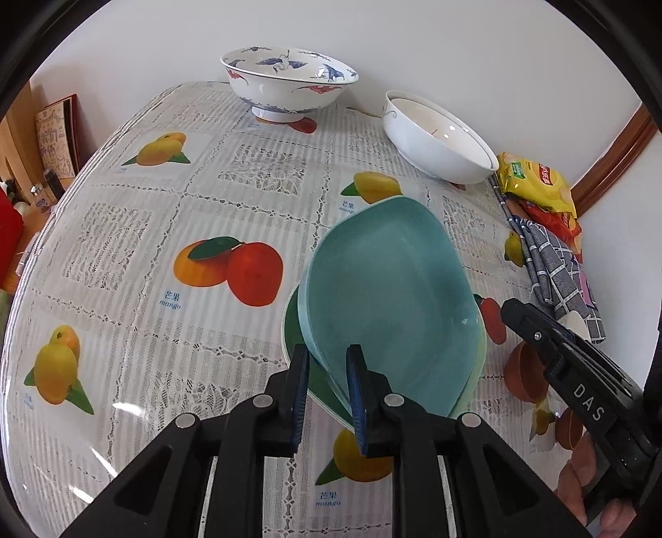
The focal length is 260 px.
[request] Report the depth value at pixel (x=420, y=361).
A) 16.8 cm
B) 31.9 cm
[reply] A
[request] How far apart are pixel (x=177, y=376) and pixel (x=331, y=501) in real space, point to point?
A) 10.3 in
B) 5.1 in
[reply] B
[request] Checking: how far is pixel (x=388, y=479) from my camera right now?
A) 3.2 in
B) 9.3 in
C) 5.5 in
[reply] C
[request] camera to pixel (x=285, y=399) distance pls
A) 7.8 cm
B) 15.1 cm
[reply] A
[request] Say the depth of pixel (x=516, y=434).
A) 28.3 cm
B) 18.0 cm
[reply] B
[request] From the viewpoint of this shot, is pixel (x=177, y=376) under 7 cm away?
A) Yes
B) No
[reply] B
